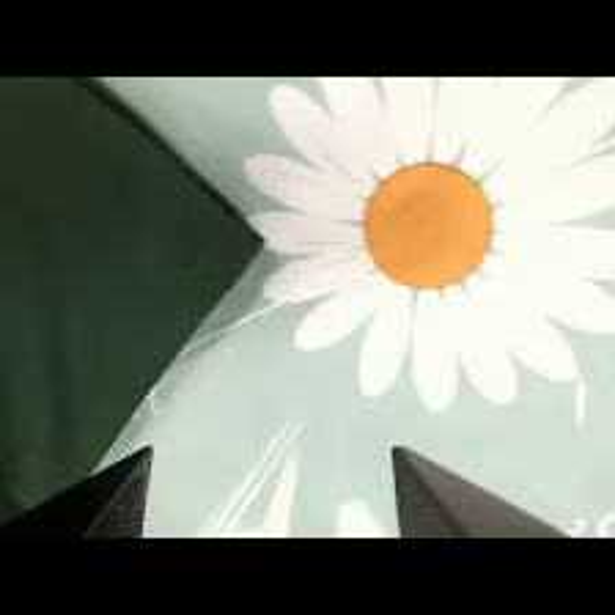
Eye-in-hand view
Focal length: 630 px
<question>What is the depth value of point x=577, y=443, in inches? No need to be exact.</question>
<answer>8 inches</answer>
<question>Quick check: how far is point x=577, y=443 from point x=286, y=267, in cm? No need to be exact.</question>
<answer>11 centimetres</answer>
